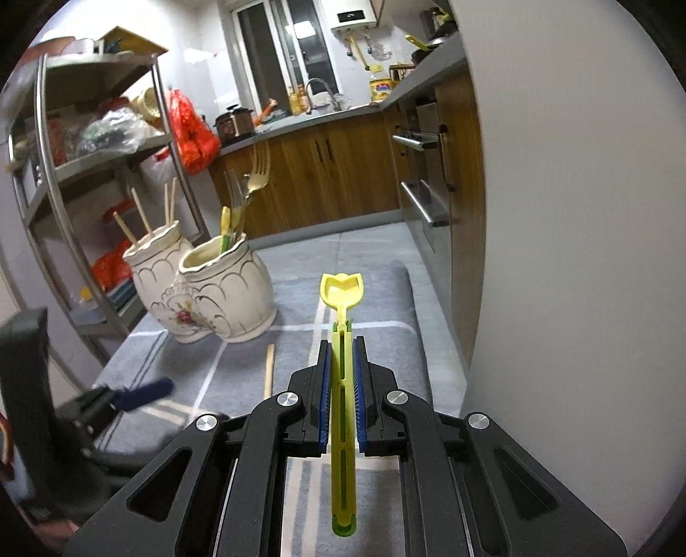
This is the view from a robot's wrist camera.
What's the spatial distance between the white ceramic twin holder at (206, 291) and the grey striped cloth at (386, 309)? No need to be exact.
18 centimeters.
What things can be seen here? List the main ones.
Gripper, yellow-green utensil, ceramic holder, forks, chopsticks, striped cloth, metal shelf, cabinets, sink tap, window
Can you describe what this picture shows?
A black gripper holds a yellow-green plastic utensil above a grey striped cloth with a white ceramic utensil holder on it, in a kitchen with wooden cabinets and a metal shelf.
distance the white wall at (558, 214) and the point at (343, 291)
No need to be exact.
12 centimeters.
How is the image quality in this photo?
It is bright and mostly clear, with wide-angle distortion and dark corners.
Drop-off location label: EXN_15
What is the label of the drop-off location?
EXN_15
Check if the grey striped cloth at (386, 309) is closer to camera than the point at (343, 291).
Nope.
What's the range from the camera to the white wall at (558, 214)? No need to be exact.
8 centimeters.
